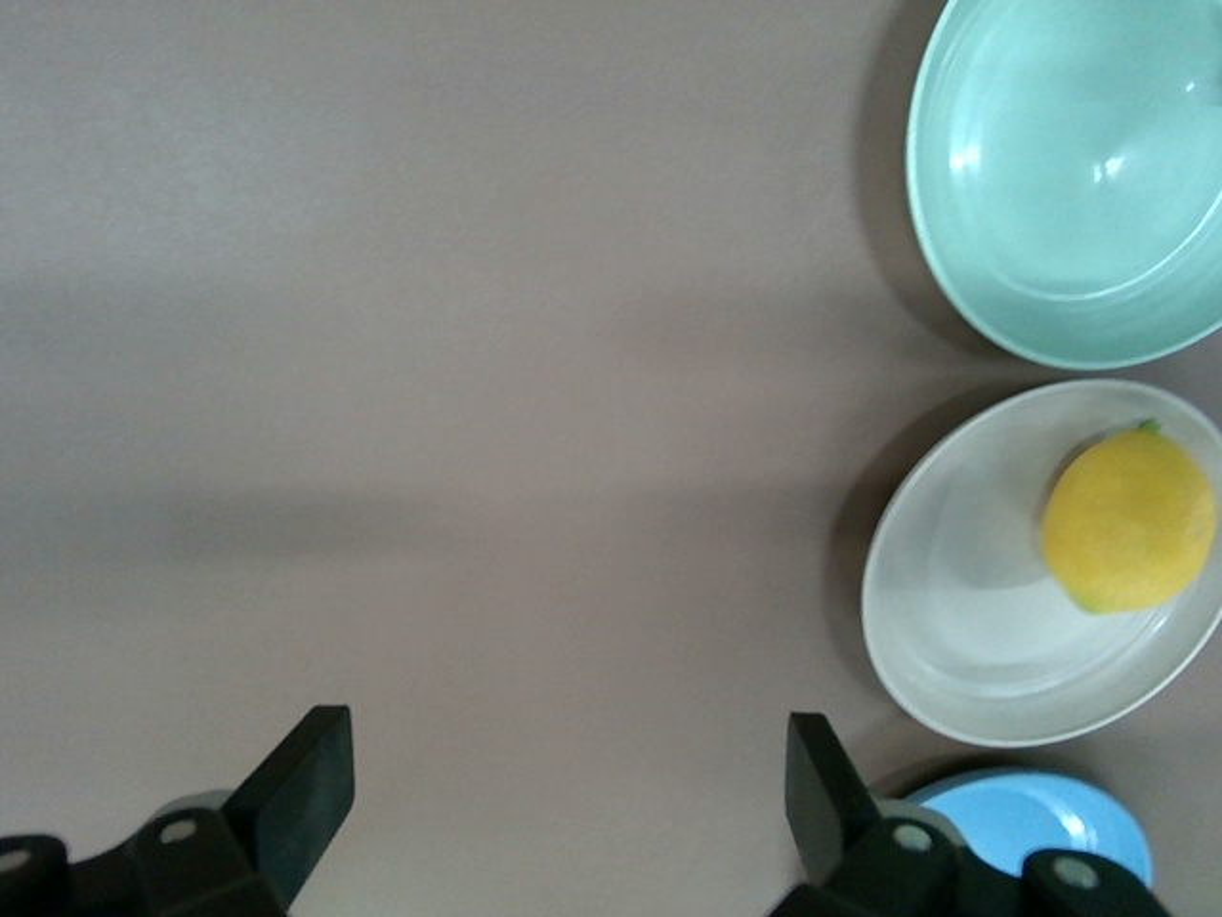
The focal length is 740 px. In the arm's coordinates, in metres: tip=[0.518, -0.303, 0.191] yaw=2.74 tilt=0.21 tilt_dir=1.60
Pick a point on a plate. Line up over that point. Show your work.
Plate: at (982, 648)
Going straight down, the gripper lands at: (558, 486)
Error right in the image: about 0.223 m
Error up in the image: about -0.101 m
Image right, in the arm's axes = (cos(yaw), sin(yaw)) = (cos(2.74), sin(2.74)) = (-0.920, 0.391)
Image up, in the arm's axes = (-sin(yaw), cos(yaw)) = (-0.391, -0.920)
Move = error right * image right + error up * image up = 0.223 * (-0.920, 0.391) + (-0.101) * (-0.391, -0.920) = (-0.166, 0.180) m
New position = tip + move = (0.518, -0.303) + (-0.166, 0.180) = (0.352, -0.123) m
Length of the move = sqrt((-0.166)^2 + 0.180^2) = 0.245 m
Lined up before moving (within 0.02 m)? 0.245 >= 0.02, so no
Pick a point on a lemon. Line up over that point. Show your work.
Lemon: at (1131, 514)
Going straight down, the gripper lands at: (558, 486)
Error right in the image: about 0.246 m
Error up in the image: about -0.006 m
Image right, in the arm's axes = (cos(yaw), sin(yaw)) = (cos(2.74), sin(2.74)) = (-0.920, 0.391)
Image up, in the arm's axes = (-sin(yaw), cos(yaw)) = (-0.391, -0.920)
Move = error right * image right + error up * image up = 0.246 * (-0.920, 0.391) + (-0.006) * (-0.391, -0.920) = (-0.224, 0.102) m
New position = tip + move = (0.518, -0.303) + (-0.224, 0.102) = (0.294, -0.201) m
Length of the move = sqrt((-0.224)^2 + 0.102^2) = 0.246 m
Lined up before moving (within 0.02 m)? 0.246 >= 0.02, so no
